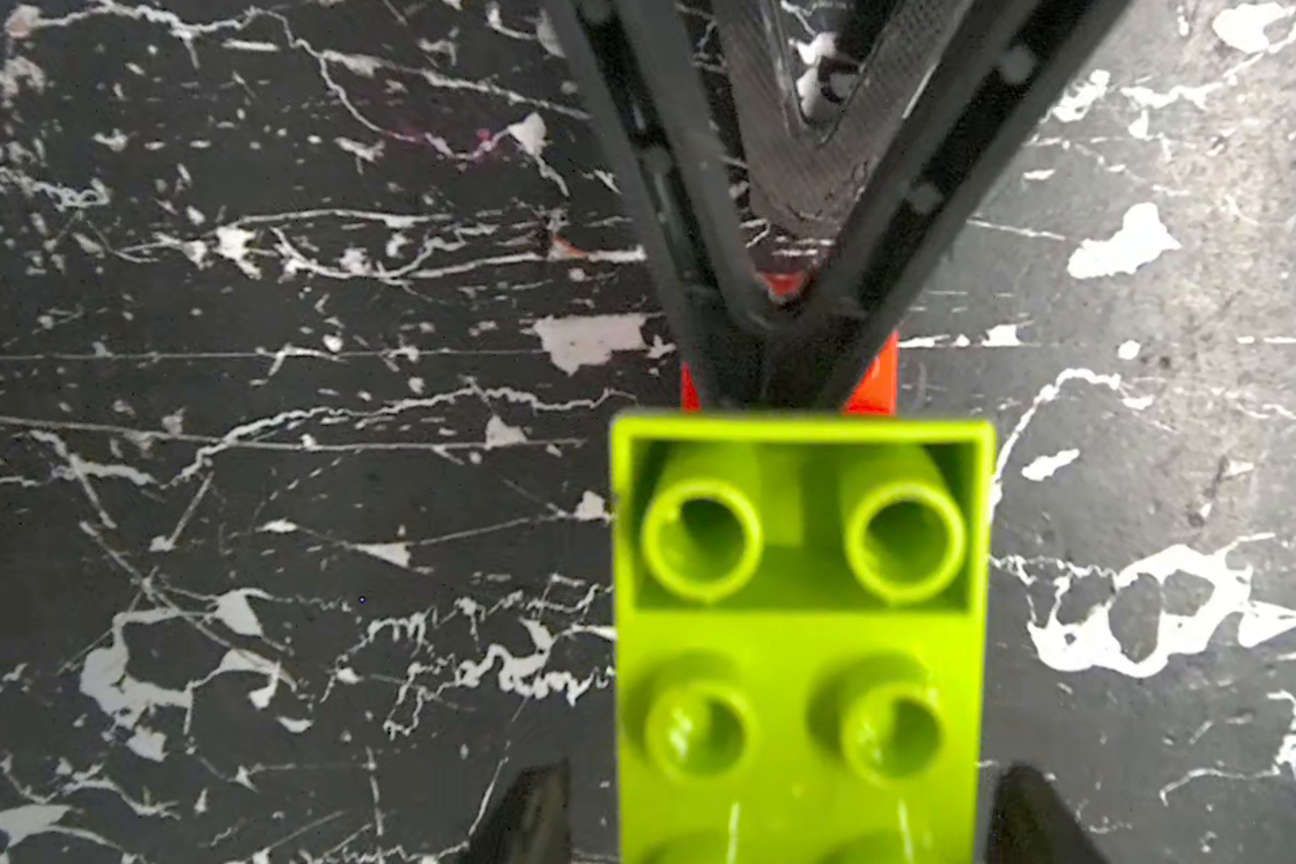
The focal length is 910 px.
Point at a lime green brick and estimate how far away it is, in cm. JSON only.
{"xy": [802, 529], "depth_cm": 7.8}
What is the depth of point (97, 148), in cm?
16.5
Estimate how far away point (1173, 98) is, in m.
0.16
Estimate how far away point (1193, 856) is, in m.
0.19
